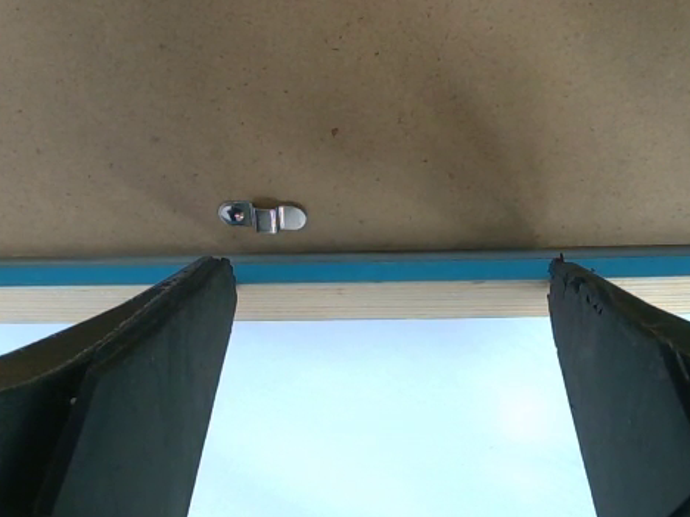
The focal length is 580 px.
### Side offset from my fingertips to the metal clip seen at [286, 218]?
2.8 cm left, approximately.

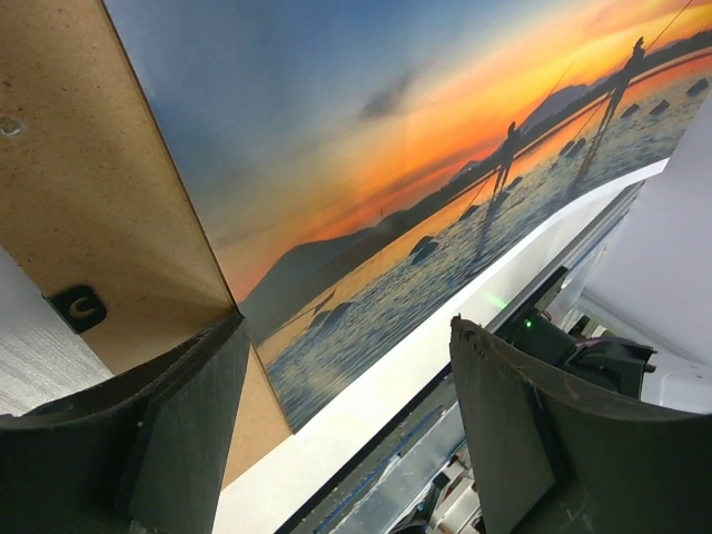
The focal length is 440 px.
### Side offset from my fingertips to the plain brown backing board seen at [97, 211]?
5.3 cm left, approximately.

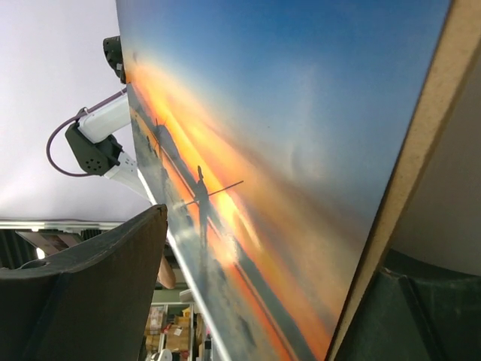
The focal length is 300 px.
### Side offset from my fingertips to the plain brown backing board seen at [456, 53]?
3.9 cm right, approximately.

